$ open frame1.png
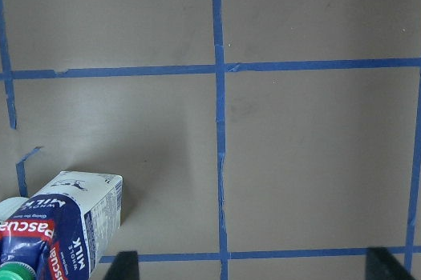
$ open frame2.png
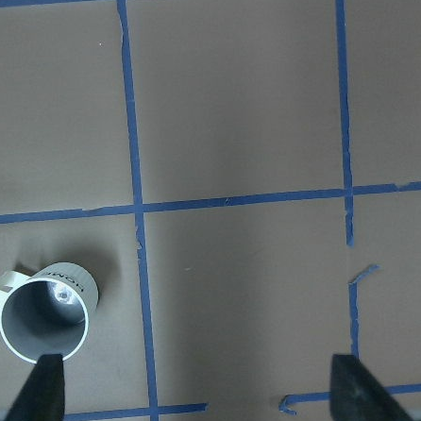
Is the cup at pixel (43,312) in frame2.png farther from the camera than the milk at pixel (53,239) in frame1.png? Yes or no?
Yes
